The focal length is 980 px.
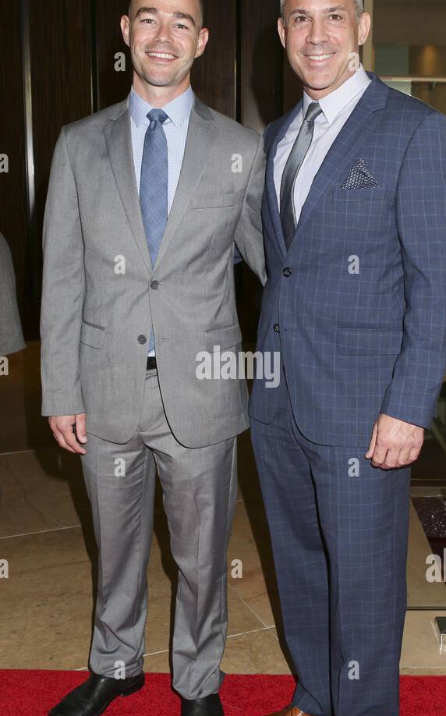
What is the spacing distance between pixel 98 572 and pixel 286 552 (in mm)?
535

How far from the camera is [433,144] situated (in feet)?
6.63

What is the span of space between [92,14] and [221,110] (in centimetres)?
111

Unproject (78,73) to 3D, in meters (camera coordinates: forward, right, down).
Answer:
(7.03, -1.02, -2.00)

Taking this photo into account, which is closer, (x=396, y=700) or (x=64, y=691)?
(x=396, y=700)

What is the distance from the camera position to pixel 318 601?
96.1 inches

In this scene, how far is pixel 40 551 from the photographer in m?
3.92

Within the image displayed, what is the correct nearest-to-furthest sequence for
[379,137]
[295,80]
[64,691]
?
[379,137] → [64,691] → [295,80]

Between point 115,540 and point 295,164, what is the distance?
3.50 feet

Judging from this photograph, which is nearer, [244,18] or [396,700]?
[396,700]

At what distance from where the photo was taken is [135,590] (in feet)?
8.55

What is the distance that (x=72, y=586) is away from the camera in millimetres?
3579

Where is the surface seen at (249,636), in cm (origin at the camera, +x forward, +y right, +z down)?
(321, 9, 92)

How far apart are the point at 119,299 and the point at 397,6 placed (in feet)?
21.4

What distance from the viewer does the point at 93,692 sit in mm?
2667

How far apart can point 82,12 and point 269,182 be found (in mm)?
5166

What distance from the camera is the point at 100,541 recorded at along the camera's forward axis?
2.56 metres

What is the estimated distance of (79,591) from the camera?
11.6ft

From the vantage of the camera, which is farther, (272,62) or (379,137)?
(272,62)

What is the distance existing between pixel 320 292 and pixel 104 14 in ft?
17.6

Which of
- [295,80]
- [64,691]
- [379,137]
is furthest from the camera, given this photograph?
[295,80]

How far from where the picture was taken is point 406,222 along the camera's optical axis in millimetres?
2023

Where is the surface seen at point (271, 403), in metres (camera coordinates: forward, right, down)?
(2.30, 0.11, 0.11)
